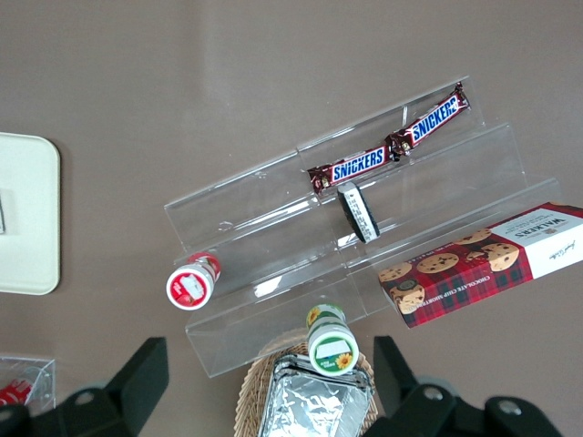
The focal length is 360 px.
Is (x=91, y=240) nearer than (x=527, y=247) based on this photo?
No

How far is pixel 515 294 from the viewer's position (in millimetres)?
611

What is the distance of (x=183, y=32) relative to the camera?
1.777 feet

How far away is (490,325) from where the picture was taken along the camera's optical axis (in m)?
0.616

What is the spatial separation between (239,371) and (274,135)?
402mm

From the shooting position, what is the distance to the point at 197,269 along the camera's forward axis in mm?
401

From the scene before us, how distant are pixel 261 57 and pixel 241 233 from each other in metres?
0.271

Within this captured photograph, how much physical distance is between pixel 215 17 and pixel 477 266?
0.492m

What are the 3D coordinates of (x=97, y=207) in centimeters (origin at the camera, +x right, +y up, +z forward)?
(-31.5, 1.4, 57.3)

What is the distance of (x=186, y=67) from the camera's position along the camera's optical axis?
54.9 centimetres

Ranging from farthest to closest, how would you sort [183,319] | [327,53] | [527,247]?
[183,319] → [327,53] → [527,247]

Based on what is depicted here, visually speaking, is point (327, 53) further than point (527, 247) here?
Yes

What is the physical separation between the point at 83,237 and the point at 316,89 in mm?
437

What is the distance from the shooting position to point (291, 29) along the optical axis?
543 mm

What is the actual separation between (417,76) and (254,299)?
422 mm

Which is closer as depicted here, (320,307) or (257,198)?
(320,307)

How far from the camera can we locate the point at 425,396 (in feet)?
0.319

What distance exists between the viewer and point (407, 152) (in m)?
0.510

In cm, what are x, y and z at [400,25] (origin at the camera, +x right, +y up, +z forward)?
(15.5, 28.6, 54.7)

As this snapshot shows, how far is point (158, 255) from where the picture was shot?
0.585m

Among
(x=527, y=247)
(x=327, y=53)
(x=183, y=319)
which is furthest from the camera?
(x=183, y=319)

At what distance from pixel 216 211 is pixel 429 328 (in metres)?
0.406

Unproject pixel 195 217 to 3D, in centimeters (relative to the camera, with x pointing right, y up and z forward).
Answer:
(-16.2, -0.2, 57.4)
